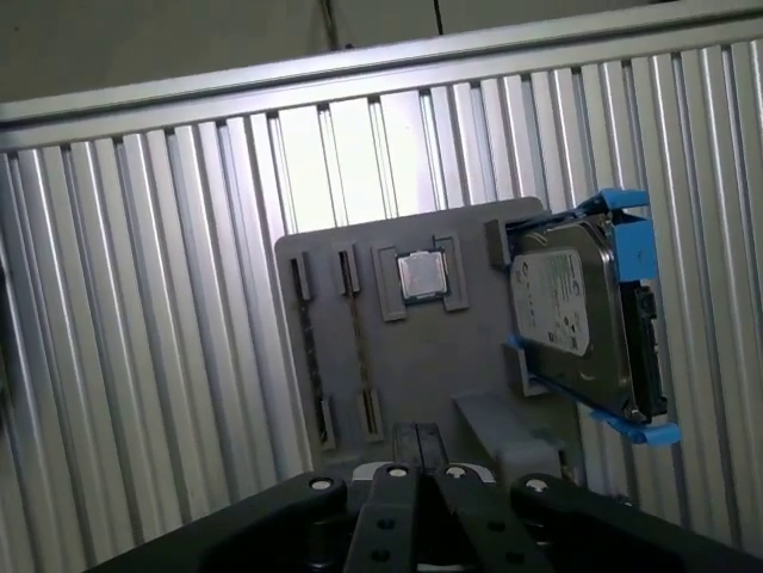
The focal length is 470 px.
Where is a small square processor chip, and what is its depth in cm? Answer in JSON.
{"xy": [420, 275], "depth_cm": 34.7}
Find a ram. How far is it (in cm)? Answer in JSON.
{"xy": [359, 340], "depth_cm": 35.9}
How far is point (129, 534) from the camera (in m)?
0.365
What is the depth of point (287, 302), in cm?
35.7
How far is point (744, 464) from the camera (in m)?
0.378
